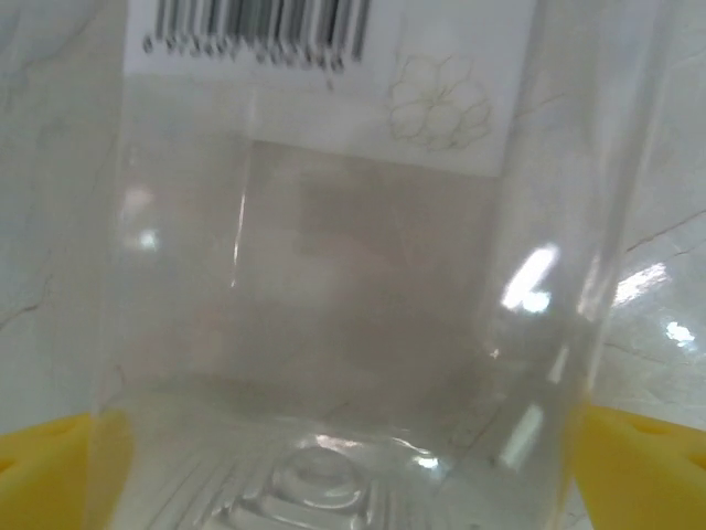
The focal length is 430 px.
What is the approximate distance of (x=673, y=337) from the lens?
9.5cm

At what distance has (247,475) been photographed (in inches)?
4.19

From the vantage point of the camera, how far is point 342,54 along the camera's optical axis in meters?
0.09

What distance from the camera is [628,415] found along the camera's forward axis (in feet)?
0.27

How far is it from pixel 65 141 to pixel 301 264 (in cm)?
6.3

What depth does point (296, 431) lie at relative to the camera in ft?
0.34

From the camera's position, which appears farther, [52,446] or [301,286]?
[301,286]

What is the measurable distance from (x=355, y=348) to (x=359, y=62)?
63 millimetres

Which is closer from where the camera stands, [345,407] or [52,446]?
[52,446]

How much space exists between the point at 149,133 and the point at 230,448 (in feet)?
0.26

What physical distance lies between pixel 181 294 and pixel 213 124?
0.04 meters

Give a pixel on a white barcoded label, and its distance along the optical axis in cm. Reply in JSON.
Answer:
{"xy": [298, 94], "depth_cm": 9.5}

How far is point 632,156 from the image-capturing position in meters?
0.09

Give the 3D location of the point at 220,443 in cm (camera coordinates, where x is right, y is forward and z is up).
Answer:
(-3.1, 10.7, -4.4)

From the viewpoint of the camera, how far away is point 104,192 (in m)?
0.10

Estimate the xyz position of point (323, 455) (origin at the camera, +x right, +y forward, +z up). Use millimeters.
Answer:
(-6, 105, -46)

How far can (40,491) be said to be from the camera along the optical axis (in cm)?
6.6
